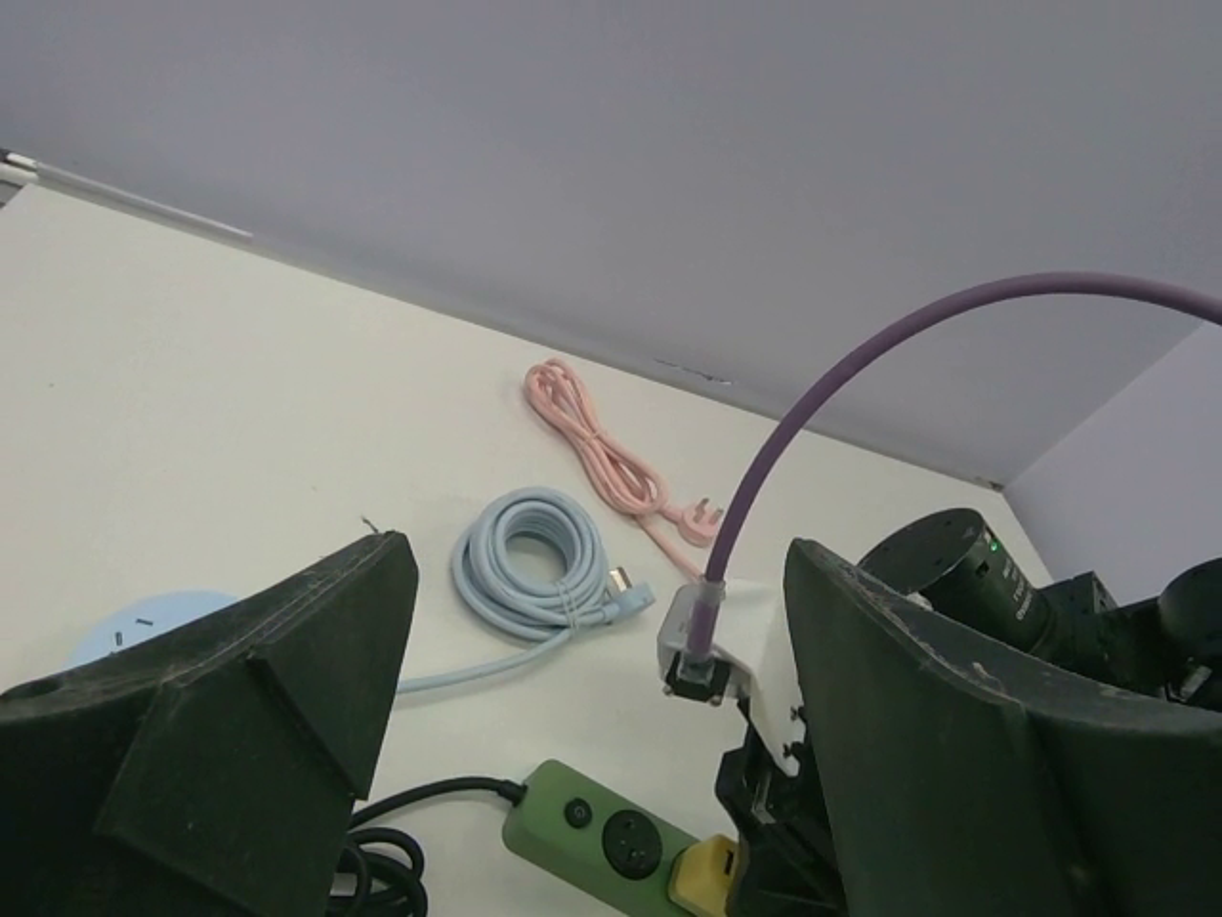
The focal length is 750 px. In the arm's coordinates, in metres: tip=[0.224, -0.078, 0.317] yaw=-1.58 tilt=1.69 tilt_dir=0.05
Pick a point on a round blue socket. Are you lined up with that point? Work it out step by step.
Round blue socket: at (155, 616)
Spot straight below the gripper: below the image
Error right in the image ≈ -0.126 m
Error up in the image ≈ 0.125 m
Image right, in the arm's axes = (cos(yaw), sin(yaw)) = (cos(-1.58), sin(-1.58)) = (-0.009, -1.000)
Image up, in the arm's axes = (-sin(yaw), cos(yaw)) = (1.000, -0.009)
Move = error right * image right + error up * image up = -0.126 * (-0.009, -1.000) + 0.125 * (1.000, -0.009) = (0.126, 0.125) m
Goal = tip + move = (0.224, -0.078) + (0.126, 0.125) = (0.350, 0.047) m
Distance to move = sqrt(0.126^2 + 0.125^2) = 0.177 m
Lined up (within 0.02 m)? 0.177 >= 0.02, so no
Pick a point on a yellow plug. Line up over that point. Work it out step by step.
Yellow plug: at (701, 877)
Spot straight below the gripper: below the image
Error right in the image ≈ 0.172 m
Error up in the image ≈ 0.033 m
Image right, in the arm's axes = (cos(yaw), sin(yaw)) = (cos(-1.58), sin(-1.58)) = (-0.009, -1.000)
Image up, in the arm's axes = (-sin(yaw), cos(yaw)) = (1.000, -0.009)
Move = error right * image right + error up * image up = 0.172 * (-0.009, -1.000) + 0.033 * (1.000, -0.009) = (0.031, -0.172) m
Goal = tip + move = (0.224, -0.078) + (0.031, -0.172) = (0.255, -0.250) m
Distance to move = sqrt(0.031^2 + (-0.172)^2) = 0.175 m
Lined up to begin with (within 0.02 m)? 0.175 >= 0.02, so no
